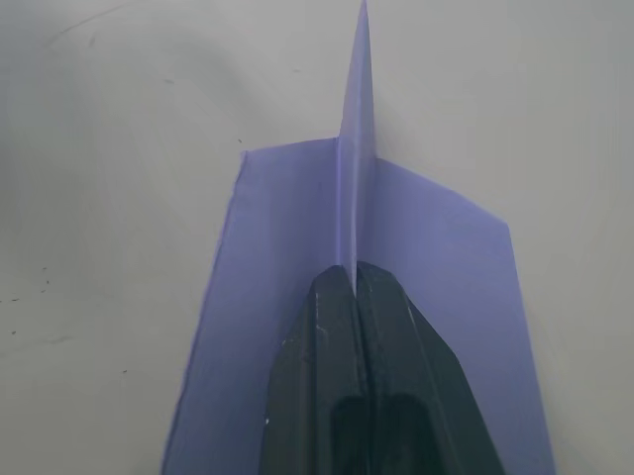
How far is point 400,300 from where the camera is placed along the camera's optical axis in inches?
2.86

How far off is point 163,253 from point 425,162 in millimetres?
99

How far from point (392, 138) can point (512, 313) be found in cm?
8.1

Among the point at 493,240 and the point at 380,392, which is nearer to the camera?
the point at 380,392

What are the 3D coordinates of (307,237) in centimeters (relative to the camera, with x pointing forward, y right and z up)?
(10.6, -0.3, -0.1)

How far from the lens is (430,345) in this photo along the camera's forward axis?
0.065m

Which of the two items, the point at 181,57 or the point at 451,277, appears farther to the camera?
the point at 181,57

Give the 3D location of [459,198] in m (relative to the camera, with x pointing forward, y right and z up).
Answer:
(0.126, 0.046, 0.012)

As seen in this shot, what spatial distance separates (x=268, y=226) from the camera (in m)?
0.107

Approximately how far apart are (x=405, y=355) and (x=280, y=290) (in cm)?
4.1

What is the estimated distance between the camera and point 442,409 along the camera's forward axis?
5.7 cm

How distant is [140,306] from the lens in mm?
108

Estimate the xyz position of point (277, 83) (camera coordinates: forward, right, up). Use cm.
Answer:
(17.0, -1.7, 6.7)

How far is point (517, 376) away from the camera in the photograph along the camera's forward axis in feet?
0.306

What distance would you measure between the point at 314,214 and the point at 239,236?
0.86 inches

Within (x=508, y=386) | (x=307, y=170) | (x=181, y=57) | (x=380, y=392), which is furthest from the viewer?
(x=181, y=57)

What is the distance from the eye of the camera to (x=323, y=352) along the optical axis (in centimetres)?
6.2

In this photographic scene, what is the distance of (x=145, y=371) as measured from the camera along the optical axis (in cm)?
9.6

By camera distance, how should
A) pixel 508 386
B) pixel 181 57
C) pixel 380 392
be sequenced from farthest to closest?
pixel 181 57 → pixel 508 386 → pixel 380 392

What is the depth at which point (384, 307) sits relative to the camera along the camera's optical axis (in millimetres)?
70

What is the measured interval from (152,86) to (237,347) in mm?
132

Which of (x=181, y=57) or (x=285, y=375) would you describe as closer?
(x=285, y=375)

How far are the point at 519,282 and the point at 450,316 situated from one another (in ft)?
0.120
